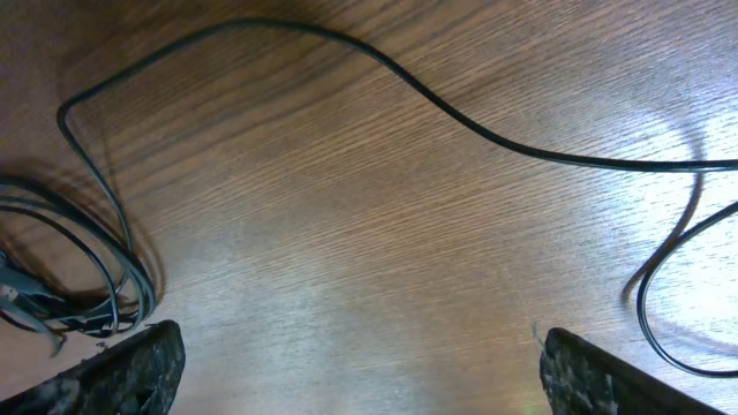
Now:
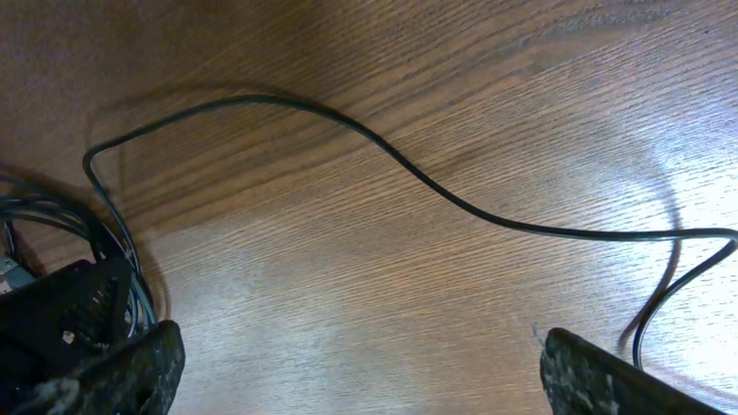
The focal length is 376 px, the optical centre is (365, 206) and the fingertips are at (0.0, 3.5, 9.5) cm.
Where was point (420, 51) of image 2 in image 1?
out of view
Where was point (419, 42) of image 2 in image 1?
out of view
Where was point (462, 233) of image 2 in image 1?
[450, 181]
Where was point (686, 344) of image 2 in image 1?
[678, 289]
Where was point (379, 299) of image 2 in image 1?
[366, 255]
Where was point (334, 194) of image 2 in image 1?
[313, 144]
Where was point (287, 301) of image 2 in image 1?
[271, 261]
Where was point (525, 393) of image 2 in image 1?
[515, 346]
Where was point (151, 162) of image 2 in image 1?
[116, 117]
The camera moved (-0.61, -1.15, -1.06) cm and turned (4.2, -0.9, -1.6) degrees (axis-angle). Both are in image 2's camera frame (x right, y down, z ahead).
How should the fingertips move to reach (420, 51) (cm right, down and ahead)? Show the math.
In image 1: out of view, so can't triangulate
Estimated depth ≈ 16.2 cm
Right of the camera = (x - centre x) * depth / focal length = (420 - 365) * 16.2 / 376 = 2.4 cm
Down from the camera = (y - centre y) * depth / focal length = (51 - 206) * 16.2 / 376 = -6.7 cm
From the fingertips = (right, down, depth) - fingertips = (2.4, -6.7, 16.2) - (0.0, 3.5, 9.5) = (2.4, -10.2, 6.7) cm
If I closed now, would that point be between the fingertips? no
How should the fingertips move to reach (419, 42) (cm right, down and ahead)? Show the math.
In image 1: out of view, so can't triangulate
Estimated depth ≈ 16.0 cm
Right of the camera = (x - centre x) * depth / focal length = (419 - 365) * 16.0 / 376 = 2.3 cm
Down from the camera = (y - centre y) * depth / focal length = (42 - 206) * 16.0 / 376 = -7.0 cm
From the fingertips = (right, down, depth) - fingertips = (2.3, -7.0, 16.0) - (0.0, 3.5, 9.5) = (2.3, -10.5, 6.5) cm
If I closed now, would that point be between the fingertips? no
